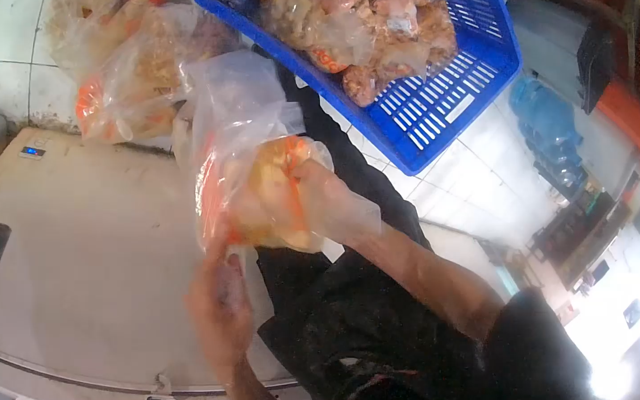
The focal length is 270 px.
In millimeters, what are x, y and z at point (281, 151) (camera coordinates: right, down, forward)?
(-50, -63, 352)

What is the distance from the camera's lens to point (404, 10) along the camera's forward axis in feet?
2.04

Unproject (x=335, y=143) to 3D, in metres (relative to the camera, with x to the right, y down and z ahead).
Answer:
(0.037, -0.135, 0.644)

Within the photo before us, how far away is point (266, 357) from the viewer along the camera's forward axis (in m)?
0.52

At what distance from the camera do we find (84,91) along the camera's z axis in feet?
1.58

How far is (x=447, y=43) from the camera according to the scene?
68.6 centimetres

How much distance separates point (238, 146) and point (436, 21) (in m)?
0.75

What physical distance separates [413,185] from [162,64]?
144.0 centimetres

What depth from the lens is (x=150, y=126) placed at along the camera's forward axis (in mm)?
708

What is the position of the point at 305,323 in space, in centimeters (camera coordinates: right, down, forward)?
(-2.4, 22.0, 45.6)

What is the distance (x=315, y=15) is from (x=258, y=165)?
0.49 metres

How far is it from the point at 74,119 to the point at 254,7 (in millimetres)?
723

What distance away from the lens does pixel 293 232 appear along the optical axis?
318 mm

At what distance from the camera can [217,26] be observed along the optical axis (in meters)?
0.53

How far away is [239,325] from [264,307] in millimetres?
328

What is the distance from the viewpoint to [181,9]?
44.4 cm

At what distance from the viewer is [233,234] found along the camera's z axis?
284 millimetres
